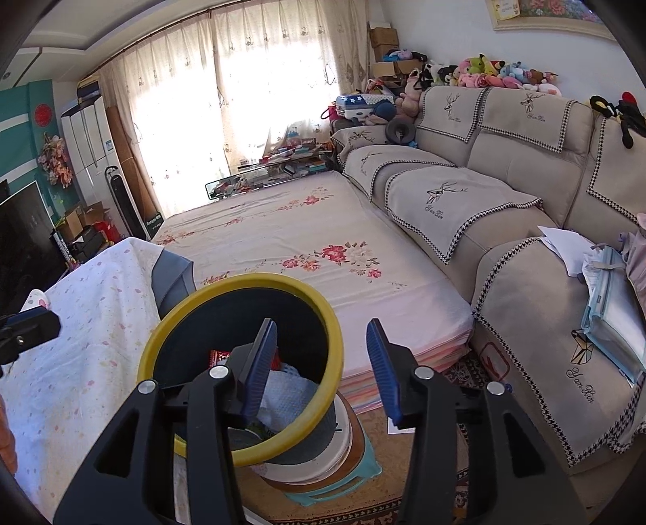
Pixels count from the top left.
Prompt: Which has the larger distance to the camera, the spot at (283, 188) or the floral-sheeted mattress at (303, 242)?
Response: The spot at (283, 188) is farther.

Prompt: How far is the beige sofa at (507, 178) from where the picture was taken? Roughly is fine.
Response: Somewhere near 92 cm.

